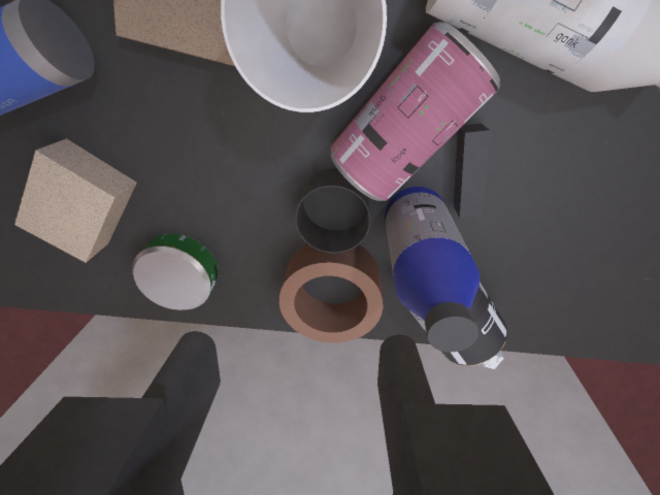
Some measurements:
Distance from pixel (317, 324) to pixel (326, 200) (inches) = 5
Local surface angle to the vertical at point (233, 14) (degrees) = 1
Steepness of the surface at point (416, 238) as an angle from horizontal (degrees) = 90
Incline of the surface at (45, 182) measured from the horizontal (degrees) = 0
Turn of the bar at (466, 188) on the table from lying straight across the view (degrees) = 83
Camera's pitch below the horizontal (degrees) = 58
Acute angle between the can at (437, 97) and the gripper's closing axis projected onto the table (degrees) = 51
